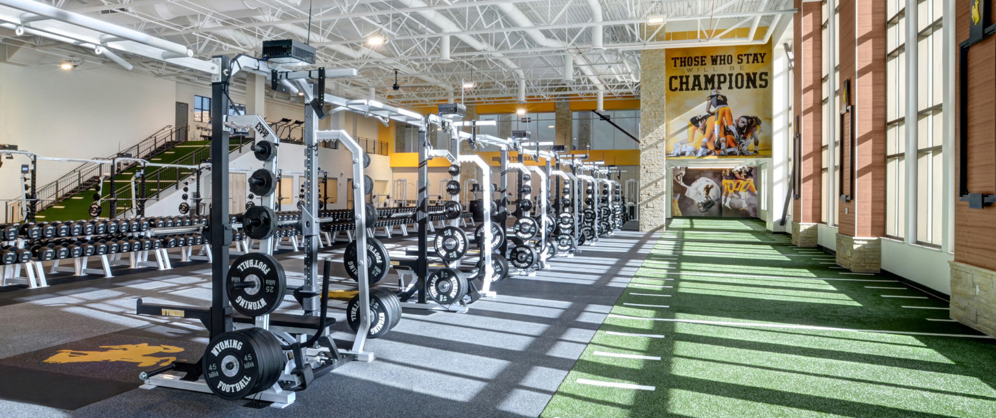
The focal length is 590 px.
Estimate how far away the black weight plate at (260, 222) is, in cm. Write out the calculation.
Opposite edges: (242, 222), (277, 222)
Physical size ≈ 21.8 cm
Apparent size = 277 - 242 = 35 px
Depth = focal length · physical size / apparent size = 590 · 21.8 / 35 = 367.5 cm
